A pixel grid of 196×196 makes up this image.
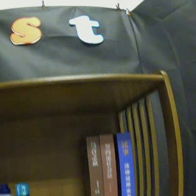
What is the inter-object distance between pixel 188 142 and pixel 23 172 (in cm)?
76.1

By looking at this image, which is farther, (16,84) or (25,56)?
(25,56)

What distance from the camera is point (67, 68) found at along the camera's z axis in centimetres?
114.6

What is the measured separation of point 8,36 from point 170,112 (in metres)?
1.149

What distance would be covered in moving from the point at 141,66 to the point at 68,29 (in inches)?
20.64

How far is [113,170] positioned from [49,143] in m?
0.255

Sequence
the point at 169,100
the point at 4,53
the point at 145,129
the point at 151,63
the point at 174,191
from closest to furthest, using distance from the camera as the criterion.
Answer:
the point at 174,191 → the point at 169,100 → the point at 145,129 → the point at 4,53 → the point at 151,63

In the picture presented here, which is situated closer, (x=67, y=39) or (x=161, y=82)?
(x=161, y=82)

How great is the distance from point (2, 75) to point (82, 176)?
2.503 feet

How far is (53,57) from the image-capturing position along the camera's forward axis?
1.166 metres

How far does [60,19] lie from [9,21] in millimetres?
341

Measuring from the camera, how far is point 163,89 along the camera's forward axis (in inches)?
16.87

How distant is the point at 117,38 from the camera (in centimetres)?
135.8

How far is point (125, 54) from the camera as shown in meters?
1.296

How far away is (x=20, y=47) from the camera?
116.6cm

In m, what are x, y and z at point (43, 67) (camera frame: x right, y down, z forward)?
(-0.284, -0.196, 1.117)

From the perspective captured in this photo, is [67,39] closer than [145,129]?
No

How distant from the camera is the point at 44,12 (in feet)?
4.517

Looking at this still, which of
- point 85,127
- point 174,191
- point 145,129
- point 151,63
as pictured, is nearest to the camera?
point 174,191

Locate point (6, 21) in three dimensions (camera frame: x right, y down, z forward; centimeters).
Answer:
(-56.4, -64.7, 126.9)

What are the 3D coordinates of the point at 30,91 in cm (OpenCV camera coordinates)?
(-12.8, -1.7, 39.5)

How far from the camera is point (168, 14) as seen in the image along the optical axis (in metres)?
1.160

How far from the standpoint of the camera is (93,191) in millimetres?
485
